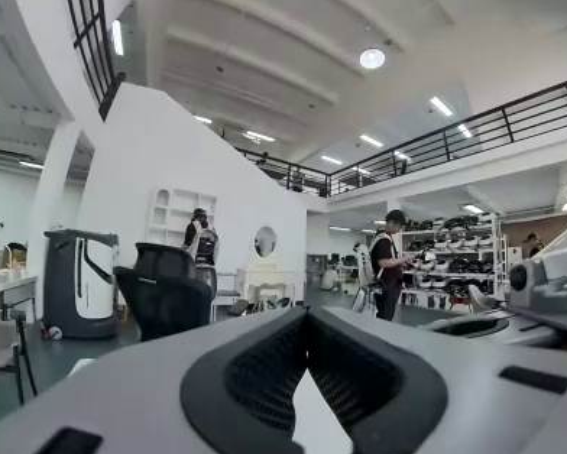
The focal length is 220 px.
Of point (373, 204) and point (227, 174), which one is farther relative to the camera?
point (373, 204)

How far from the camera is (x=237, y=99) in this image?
247.89 inches

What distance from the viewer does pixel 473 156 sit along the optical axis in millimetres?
2771

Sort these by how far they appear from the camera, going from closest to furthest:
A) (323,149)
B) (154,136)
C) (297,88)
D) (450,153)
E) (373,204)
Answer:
1. (154,136)
2. (450,153)
3. (373,204)
4. (297,88)
5. (323,149)

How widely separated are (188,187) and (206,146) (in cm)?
79.8

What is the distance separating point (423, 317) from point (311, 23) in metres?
6.609

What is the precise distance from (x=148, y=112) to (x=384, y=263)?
408.4 cm

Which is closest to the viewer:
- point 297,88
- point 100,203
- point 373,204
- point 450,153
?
point 100,203

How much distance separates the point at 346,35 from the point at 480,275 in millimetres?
5862

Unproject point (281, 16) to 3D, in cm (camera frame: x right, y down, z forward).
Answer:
(-15.7, -471.3, 361.4)

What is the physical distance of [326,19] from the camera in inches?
140.72

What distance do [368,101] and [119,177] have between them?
592.4cm

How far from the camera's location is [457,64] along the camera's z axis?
116.40 inches

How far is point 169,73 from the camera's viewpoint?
5192 mm

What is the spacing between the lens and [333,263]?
20.197 feet

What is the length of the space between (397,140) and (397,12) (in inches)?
149.33

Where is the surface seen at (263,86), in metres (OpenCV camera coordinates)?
(-0.651, -4.171, 5.688)

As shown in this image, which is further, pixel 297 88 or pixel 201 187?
pixel 297 88

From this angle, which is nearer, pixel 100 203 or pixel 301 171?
pixel 100 203

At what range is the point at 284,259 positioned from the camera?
4.147m

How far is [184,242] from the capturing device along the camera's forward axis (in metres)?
3.013

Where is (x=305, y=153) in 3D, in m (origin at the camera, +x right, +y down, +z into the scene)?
(0.786, -2.631, 7.499)

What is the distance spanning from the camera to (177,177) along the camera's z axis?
10.530 ft
